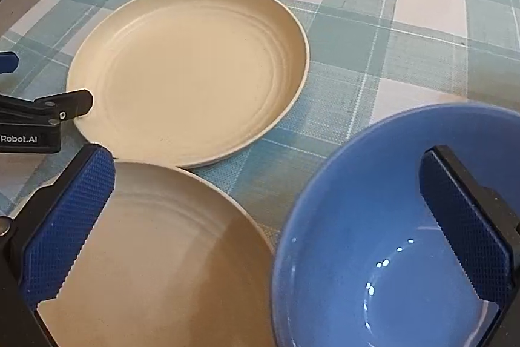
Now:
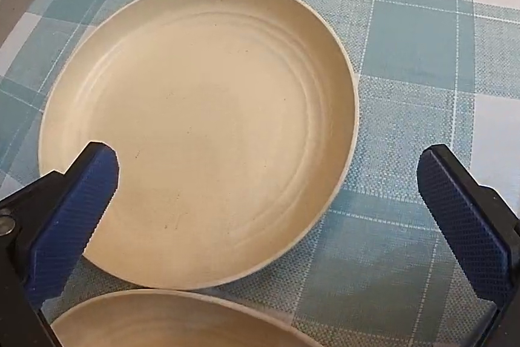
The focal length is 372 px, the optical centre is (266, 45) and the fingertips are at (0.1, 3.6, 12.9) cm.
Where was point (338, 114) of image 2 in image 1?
[293, 77]
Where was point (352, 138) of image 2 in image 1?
[296, 93]
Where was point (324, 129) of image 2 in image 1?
[284, 84]
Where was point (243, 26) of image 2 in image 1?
[233, 17]
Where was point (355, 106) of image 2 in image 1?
[304, 73]
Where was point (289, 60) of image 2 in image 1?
[264, 41]
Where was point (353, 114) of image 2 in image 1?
[302, 78]
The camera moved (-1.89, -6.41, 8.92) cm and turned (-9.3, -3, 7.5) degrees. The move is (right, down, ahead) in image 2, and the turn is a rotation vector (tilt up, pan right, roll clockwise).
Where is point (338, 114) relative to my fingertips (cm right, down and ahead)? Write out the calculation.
Match in image 1: (293, 77)
Lens distortion: small
With the camera's turn undone = (293, 77) rotated by (9.3, 3, -7.5) degrees = (313, 12)
Shift in y = 12 - 114 = -102 px
Pixels from centre = 12 - 45 = -33 px
Depth = (focal length * move down - pixels from centre * move ahead) / shift = (372 * (-6.41) - (-33) * 8.92) / (-102) = (-2384.52 - (-294.36)) / (-102) = -2090.16 / (-102) = 20.5 cm
Right of the camera = (x - centre x) * depth / focal length = (338 - 266) * 20.5 / 372 = 4.0 cm
Down from the camera = (y - centre y) * depth / focal length = (114 - 45) * 20.5 / 372 = 3.8 cm
From the fingertips = (right, down, depth) - fingertips = (4.0, 3.8, 20.5) - (0.1, 3.6, 12.9) = (3.9, 0.2, 7.6) cm
Between the fingers? no
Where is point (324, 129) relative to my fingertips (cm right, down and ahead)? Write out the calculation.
Match in image 1: (284, 84)
Lens distortion: small
With the camera's turn undone = (284, 84) rotated by (9.3, 3, -7.5) degrees = (304, 20)
Shift in y = 20 - 129 = -109 px
Pixels from centre = 20 - 45 = -25 px
Depth = (focal length * move down - pixels from centre * move ahead) / shift = (372 * (-6.41) - (-25) * 8.92) / (-109) = (-2384.52 - (-223)) / (-109) = -2161.52 / (-109) = 19.8 cm
Right of the camera: about 3.2 cm
Down from the camera: about 4.6 cm
From the fingertips = (right, down, depth) - fingertips = (3.2, 4.6, 19.8) - (0.1, 3.6, 12.9) = (3.1, 1.0, 6.9) cm
Between the fingers? no
